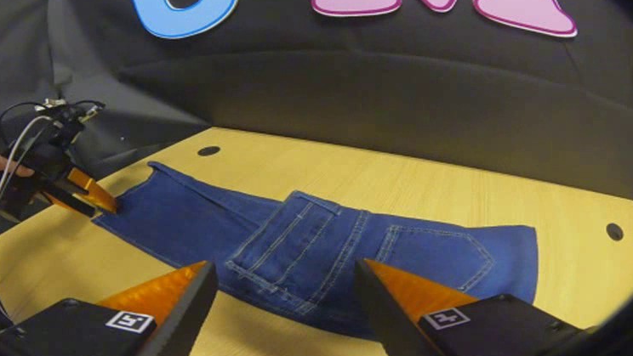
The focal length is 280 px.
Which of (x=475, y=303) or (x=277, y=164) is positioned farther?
(x=277, y=164)

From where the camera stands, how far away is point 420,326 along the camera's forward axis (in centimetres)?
8.2

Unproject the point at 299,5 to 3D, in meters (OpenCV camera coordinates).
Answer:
(-0.015, -0.288, 0.326)

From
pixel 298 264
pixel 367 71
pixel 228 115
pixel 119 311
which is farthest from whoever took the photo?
pixel 228 115

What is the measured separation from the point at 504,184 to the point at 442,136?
0.149 metres

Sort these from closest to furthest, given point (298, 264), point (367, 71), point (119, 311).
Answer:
1. point (119, 311)
2. point (298, 264)
3. point (367, 71)

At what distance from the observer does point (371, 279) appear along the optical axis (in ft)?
0.426

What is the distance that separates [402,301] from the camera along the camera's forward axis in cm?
10.4

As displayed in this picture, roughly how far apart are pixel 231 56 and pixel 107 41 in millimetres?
362

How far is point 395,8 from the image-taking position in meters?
0.282

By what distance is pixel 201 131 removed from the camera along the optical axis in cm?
65.1

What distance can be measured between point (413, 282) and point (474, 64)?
0.336 meters

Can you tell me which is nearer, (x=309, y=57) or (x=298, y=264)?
(x=298, y=264)

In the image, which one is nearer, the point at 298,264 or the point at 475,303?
the point at 475,303

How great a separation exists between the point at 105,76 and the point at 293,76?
52.5 cm

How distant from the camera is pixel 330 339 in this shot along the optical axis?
206 mm

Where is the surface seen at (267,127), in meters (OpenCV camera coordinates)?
(-0.106, -0.125, 0.578)

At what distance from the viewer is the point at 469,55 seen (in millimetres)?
291

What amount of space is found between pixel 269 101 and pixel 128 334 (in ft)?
1.685

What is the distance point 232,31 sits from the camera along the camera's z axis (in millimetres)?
400

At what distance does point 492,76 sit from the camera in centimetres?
29.7

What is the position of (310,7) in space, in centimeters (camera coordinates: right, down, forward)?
(0.1, -28.1, 32.4)

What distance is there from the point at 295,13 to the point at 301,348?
47.6cm
